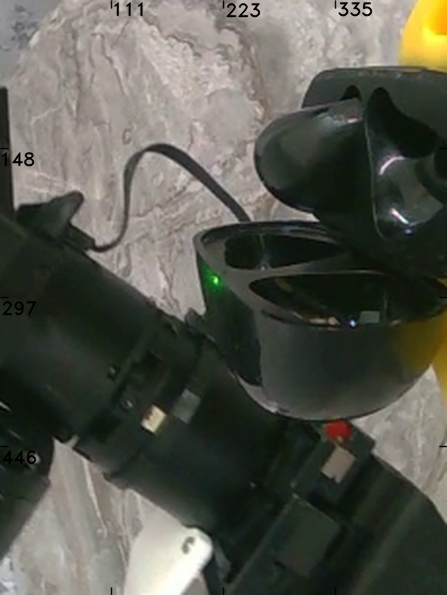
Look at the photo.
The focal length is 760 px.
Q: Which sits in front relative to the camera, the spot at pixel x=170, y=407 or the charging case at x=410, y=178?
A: The charging case at x=410, y=178.
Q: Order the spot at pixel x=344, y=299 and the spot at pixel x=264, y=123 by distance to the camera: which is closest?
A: The spot at pixel x=344, y=299.
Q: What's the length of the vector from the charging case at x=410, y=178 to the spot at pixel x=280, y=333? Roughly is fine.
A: About 2 cm.
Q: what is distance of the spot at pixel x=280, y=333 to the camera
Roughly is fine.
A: About 6 cm.
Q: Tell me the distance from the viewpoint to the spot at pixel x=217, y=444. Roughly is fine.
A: About 23 cm.
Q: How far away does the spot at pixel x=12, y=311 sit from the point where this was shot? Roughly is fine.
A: About 20 cm.
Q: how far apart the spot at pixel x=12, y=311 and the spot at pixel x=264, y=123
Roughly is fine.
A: About 32 cm.
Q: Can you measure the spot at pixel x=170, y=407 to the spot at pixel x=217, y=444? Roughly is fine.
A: About 2 cm.
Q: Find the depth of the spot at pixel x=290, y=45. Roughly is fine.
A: About 48 cm.
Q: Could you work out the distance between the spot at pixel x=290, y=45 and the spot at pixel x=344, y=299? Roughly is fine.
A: About 44 cm.
